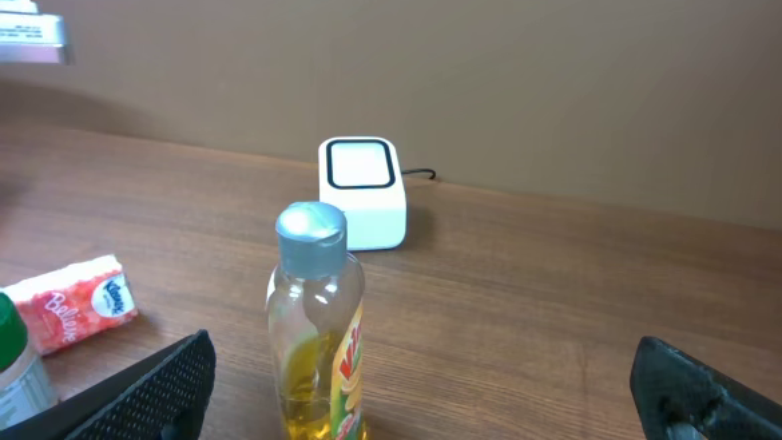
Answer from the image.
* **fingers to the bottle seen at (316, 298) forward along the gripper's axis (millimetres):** 86
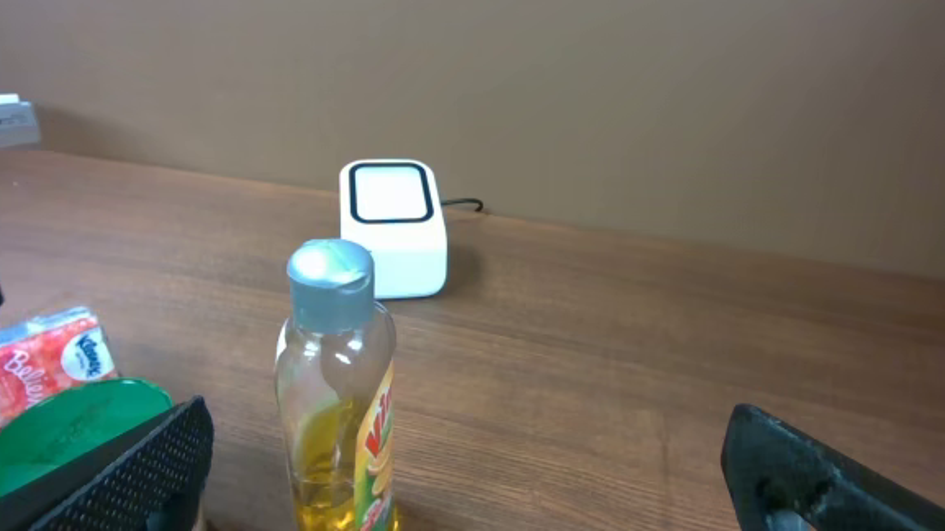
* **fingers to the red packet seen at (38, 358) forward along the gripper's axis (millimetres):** 158
